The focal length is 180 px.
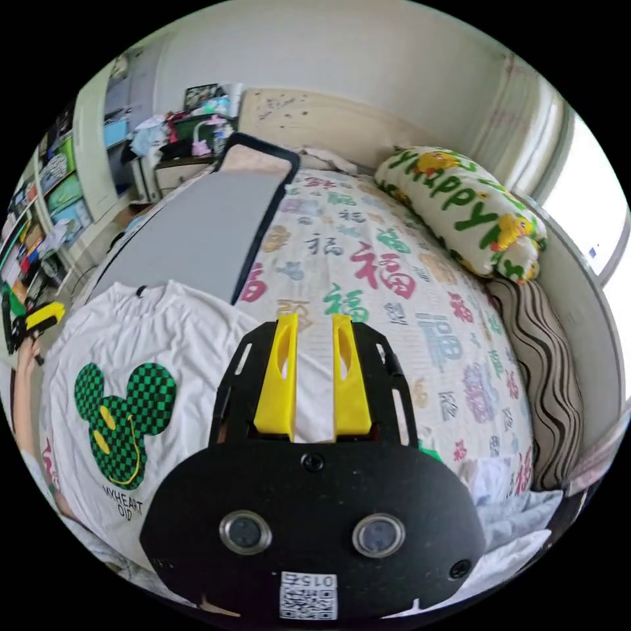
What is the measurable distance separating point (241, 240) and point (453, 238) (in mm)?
831

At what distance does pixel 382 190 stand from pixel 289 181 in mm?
608

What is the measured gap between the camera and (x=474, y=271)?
2.006ft

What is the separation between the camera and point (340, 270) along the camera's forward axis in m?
0.45

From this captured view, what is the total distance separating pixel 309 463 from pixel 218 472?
2.8 cm

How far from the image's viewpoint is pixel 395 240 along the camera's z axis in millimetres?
617

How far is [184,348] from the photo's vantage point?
26.6cm

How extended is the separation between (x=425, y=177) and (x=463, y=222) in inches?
13.55

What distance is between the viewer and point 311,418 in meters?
0.26

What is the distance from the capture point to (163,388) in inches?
8.75

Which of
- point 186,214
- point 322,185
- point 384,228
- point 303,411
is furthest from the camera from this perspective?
point 322,185

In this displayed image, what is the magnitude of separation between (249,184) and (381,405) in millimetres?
951

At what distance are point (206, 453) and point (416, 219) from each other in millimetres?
1132

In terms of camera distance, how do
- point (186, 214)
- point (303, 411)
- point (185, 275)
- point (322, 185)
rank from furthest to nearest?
point (322, 185) → point (186, 214) → point (185, 275) → point (303, 411)

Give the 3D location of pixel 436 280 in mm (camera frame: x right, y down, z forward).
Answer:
(407, -124, 537)

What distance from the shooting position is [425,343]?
15.04 inches

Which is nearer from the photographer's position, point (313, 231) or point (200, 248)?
point (200, 248)

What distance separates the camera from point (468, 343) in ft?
1.37

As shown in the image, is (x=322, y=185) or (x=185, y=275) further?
(x=322, y=185)

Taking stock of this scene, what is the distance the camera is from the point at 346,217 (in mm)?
638

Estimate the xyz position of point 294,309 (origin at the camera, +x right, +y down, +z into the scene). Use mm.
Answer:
(-42, -18, 368)

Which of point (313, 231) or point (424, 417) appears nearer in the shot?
point (424, 417)

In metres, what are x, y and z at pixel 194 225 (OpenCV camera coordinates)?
(-0.375, -0.288, 0.458)
